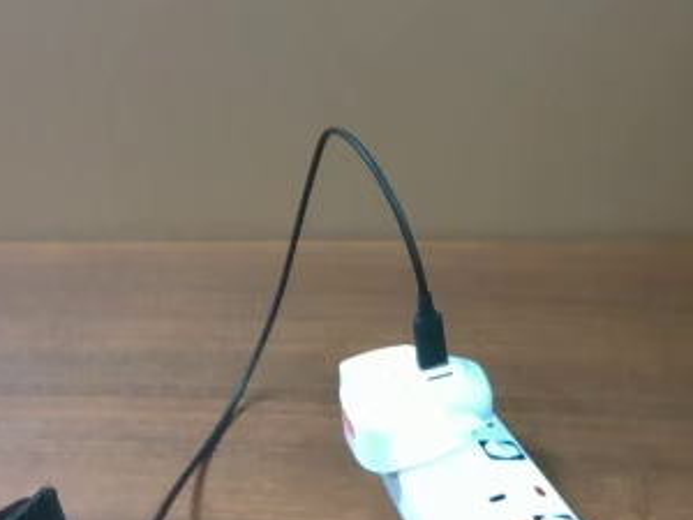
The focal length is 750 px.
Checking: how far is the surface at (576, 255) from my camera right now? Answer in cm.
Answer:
58.6 centimeters.
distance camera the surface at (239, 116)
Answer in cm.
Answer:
63.0 centimeters.
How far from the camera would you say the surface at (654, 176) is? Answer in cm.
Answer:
58.7 centimeters.
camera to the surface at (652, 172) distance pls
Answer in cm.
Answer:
58.5 centimeters.
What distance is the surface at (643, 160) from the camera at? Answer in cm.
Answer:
58.3 centimeters.
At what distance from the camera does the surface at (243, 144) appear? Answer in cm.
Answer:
64.1 centimeters.
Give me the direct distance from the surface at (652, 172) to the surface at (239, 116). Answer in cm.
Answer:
34.1 centimeters.
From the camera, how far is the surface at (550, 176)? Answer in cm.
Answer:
60.3 centimeters.
